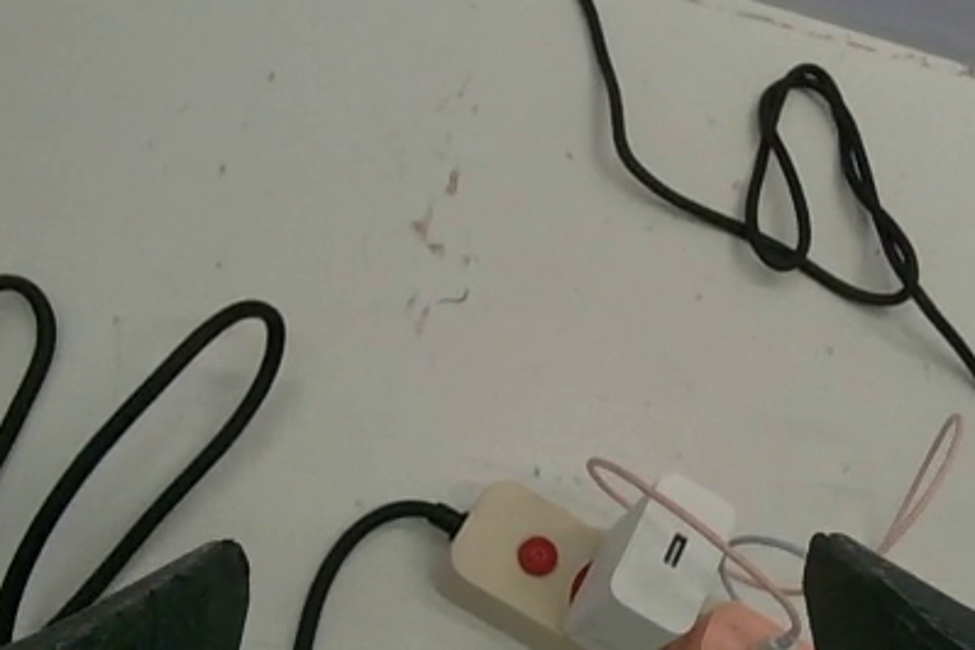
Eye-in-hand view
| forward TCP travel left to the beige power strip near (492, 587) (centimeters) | 10.3 |
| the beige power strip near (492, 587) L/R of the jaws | left |
